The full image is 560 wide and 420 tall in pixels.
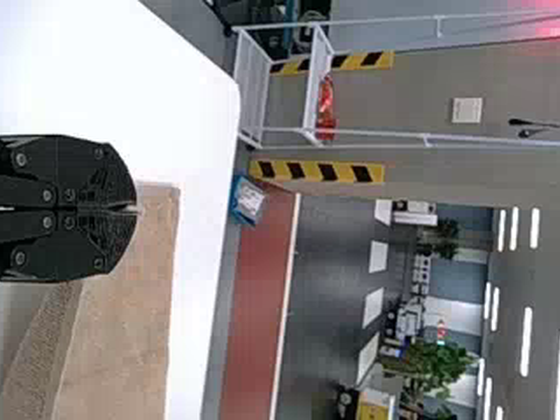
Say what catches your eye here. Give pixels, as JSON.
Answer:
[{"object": "towel", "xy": [128, 324]}]

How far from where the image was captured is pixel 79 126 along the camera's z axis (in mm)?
350

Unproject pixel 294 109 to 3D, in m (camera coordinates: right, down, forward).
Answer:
(0.085, -0.590, 2.223)

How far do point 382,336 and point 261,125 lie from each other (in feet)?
24.993

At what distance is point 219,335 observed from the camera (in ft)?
7.236

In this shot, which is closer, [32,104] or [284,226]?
[32,104]

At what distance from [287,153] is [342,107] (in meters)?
0.390

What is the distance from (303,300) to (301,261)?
0.397 metres

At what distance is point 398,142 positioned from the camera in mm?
1938

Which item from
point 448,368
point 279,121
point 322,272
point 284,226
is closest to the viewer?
point 279,121

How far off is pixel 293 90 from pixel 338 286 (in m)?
2.997

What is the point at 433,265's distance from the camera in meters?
14.215

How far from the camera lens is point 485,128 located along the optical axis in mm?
1824

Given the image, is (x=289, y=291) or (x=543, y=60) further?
(x=289, y=291)

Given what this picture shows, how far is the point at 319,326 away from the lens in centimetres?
409.0

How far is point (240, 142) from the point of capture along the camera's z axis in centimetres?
219.7

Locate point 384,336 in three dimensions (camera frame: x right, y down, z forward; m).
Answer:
(2.380, 2.911, 8.801)

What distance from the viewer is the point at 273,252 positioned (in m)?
2.833
